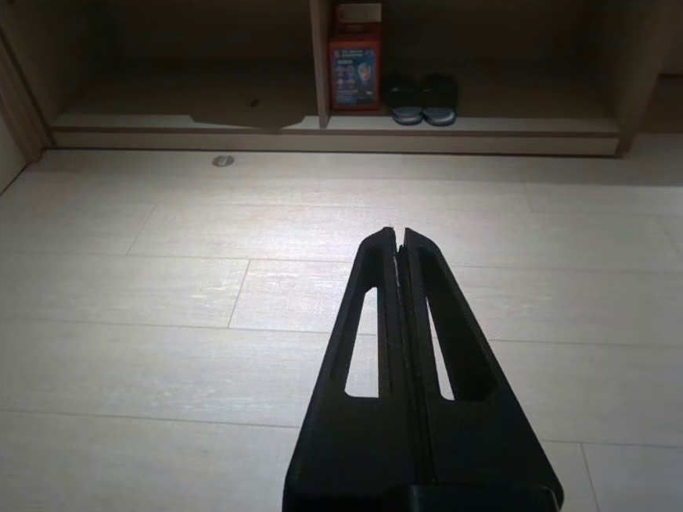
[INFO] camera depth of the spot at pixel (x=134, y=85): 1.63 m.
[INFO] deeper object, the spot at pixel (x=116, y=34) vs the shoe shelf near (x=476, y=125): The spot at pixel (x=116, y=34).
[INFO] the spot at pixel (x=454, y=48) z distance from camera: 1.68 m.
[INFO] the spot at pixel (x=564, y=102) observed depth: 1.44 m.
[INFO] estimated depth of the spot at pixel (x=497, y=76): 1.57 m.
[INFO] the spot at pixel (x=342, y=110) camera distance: 1.45 m.
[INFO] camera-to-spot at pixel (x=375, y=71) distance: 1.38 m.
